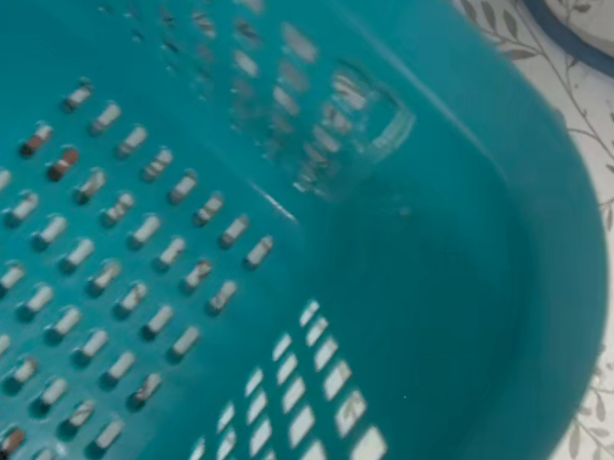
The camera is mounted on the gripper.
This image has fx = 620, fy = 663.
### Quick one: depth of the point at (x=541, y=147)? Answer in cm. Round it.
8 cm

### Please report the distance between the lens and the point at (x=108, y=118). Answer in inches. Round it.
7 in

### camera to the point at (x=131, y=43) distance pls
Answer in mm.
173 mm

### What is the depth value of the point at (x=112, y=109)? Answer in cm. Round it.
19 cm

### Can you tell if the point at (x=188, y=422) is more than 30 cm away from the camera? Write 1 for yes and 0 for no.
0

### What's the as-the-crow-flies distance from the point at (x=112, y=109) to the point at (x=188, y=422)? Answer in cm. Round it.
8 cm

